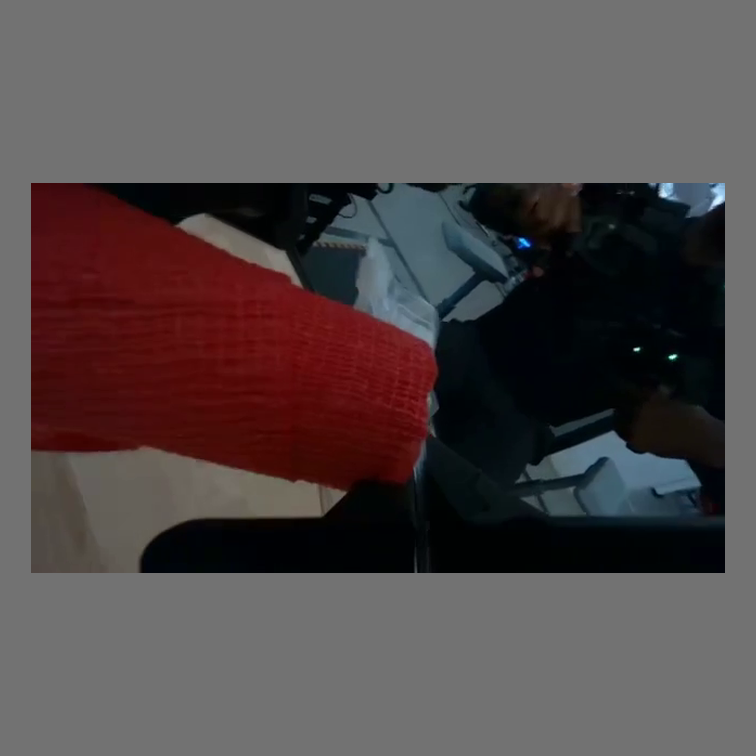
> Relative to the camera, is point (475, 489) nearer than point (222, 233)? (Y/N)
Y
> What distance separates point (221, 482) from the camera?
The depth is 254mm.
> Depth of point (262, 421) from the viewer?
I'd say 69mm.
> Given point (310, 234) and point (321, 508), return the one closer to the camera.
Point (321, 508) is nearer.
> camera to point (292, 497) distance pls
The depth is 286mm.
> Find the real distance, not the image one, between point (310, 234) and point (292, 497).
Approximately 538mm.
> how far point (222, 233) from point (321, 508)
My estimate is 297mm.
